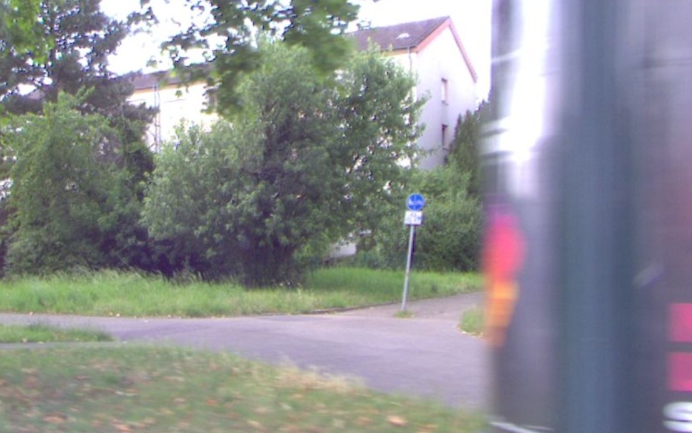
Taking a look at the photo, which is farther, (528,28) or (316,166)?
(316,166)

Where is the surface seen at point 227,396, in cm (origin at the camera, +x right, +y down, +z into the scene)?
(-120, 176, 882)

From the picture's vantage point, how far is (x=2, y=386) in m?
8.62

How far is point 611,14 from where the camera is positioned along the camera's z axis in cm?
413

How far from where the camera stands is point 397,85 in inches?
1177

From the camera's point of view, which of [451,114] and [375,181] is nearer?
[375,181]

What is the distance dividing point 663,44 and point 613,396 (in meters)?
1.45

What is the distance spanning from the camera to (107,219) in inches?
1213

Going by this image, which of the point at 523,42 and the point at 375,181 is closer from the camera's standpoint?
the point at 523,42

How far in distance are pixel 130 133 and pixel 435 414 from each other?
89.8ft

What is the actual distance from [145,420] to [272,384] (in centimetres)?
305

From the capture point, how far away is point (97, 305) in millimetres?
21181

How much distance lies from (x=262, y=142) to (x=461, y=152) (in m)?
25.7

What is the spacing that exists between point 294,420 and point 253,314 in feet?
45.1

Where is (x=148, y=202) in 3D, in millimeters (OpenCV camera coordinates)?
(-6262, -465, 27366)

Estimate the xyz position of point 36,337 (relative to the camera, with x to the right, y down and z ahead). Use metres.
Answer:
(-5.54, 2.09, 15.01)

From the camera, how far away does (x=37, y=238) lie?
30111mm

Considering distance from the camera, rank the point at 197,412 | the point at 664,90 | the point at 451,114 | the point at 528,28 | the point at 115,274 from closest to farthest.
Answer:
the point at 664,90
the point at 528,28
the point at 197,412
the point at 115,274
the point at 451,114

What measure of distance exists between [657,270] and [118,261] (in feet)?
94.3

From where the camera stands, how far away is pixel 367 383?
10184mm

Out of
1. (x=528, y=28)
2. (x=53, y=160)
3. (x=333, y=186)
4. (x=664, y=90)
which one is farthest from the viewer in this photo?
(x=53, y=160)

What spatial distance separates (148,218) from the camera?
27.8 meters

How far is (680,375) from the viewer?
13.2ft
